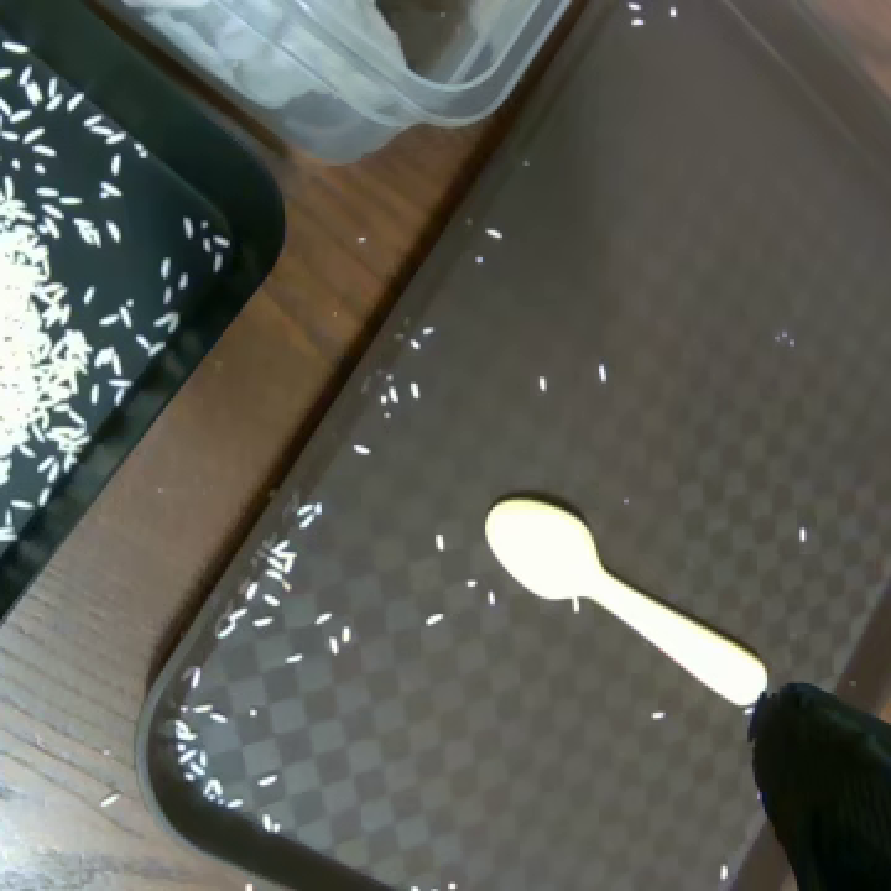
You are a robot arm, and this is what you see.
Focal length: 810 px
The black tray at [743, 283]: how far in front of the fingers, along the direction the hand points in m? -> 0.274 m
I want to know the distance between the gripper fingertips and the yellow spoon at [540, 535]. (in m) -> 0.236 m
Is the target, the black tray at [743, 283], left or right of where the fingers are? -> right
